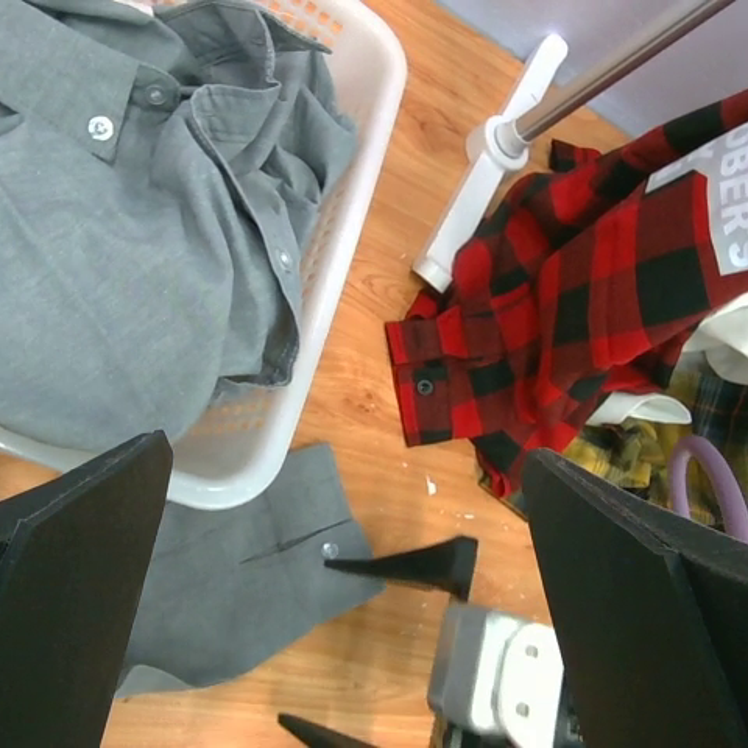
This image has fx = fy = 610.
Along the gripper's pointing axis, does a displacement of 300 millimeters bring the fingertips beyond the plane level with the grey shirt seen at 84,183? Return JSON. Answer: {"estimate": true}
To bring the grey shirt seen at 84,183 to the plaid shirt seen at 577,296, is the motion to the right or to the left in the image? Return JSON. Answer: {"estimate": "right"}
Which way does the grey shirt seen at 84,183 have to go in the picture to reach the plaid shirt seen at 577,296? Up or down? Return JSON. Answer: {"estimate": "down"}
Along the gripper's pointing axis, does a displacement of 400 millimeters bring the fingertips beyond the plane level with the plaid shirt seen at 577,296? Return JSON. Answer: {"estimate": true}
